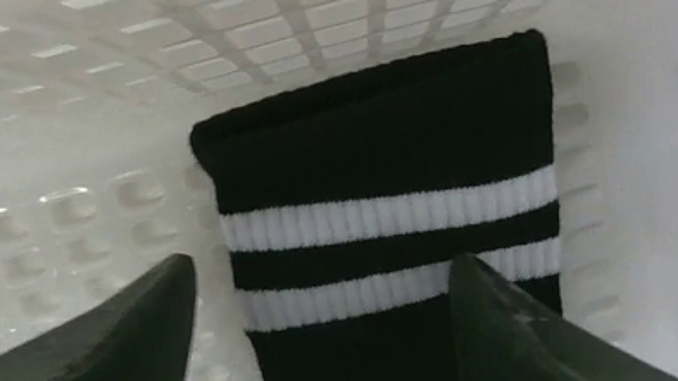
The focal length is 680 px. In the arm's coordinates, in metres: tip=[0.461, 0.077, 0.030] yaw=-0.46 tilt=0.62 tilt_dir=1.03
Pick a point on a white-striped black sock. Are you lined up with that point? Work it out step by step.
White-striped black sock: at (382, 150)
Spot straight below the gripper: (320, 269)
Gap right in the picture ~ 0.013 m
Gap up in the picture ~ 0.026 m
Picture right, in the arm's axes = (cos(yaw), sin(yaw)) = (cos(-0.46), sin(-0.46)) = (0.896, -0.444)
Picture up, in the arm's axes = (-sin(yaw), cos(yaw)) = (0.444, 0.896)
Move = gap right * picture right + gap up * picture up = 0.013 * (0.896, -0.444) + 0.026 * (0.444, 0.896) = (0.023, 0.018) m
New position = tip + move = (0.461, 0.077) + (0.023, 0.018) = (0.484, 0.095) m
Distance to move = sqrt(0.023**2 + 0.018**2) = 0.029 m
Lined up (within 0.02 m)? 0.029 >= 0.02, so no
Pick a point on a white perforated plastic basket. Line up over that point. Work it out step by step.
White perforated plastic basket: at (11, 193)
Spot straight below the gripper: (320, 269)
Gap right in the picture ~ -0.068 m
Gap up in the picture ~ 0.015 m
Picture right, in the arm's axes = (cos(yaw), sin(yaw)) = (cos(-0.46), sin(-0.46)) = (0.896, -0.444)
Picture up, in the arm's axes = (-sin(yaw), cos(yaw)) = (0.444, 0.896)
Move = gap right * picture right + gap up * picture up = -0.068 * (0.896, -0.444) + 0.015 * (0.444, 0.896) = (-0.054, 0.044) m
New position = tip + move = (0.461, 0.077) + (-0.054, 0.044) = (0.407, 0.121) m
Distance to move = sqrt((-0.054)**2 + 0.044**2) = 0.070 m
Lined up to begin with (within 0.02 m)? 0.070 >= 0.02, so no
